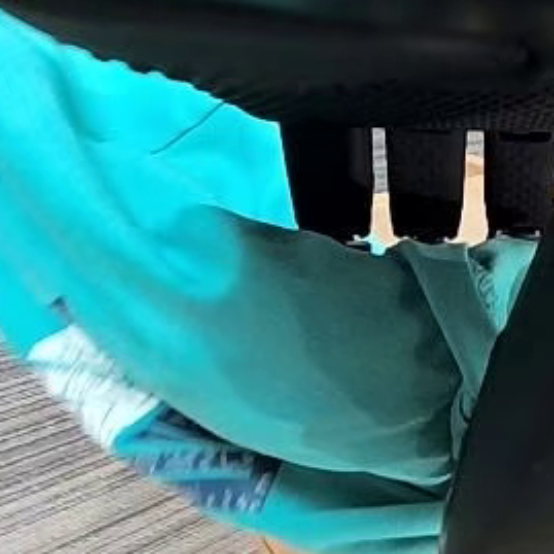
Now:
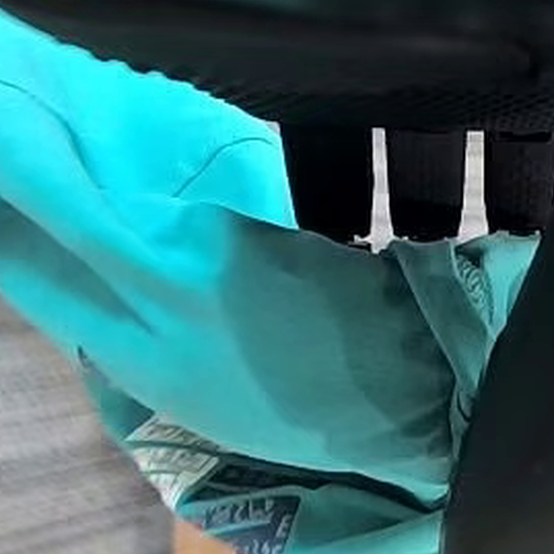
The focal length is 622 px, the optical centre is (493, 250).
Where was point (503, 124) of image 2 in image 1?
on the gripper
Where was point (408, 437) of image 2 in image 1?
moved
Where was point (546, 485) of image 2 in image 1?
on the gripper
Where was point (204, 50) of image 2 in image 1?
on the gripper
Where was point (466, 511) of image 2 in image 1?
on the gripper
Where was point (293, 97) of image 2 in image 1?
on the gripper
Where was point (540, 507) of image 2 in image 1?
on the gripper
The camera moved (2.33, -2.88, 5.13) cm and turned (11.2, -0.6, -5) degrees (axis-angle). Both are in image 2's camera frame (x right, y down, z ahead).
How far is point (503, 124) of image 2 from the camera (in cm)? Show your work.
Match in image 1: it moves with the camera, so can't triangulate
Depth by eye ≈ 8.7 cm
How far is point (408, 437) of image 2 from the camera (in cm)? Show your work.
Match in image 1: it moved, so can't triangulate
Depth by eye ≈ 10.9 cm
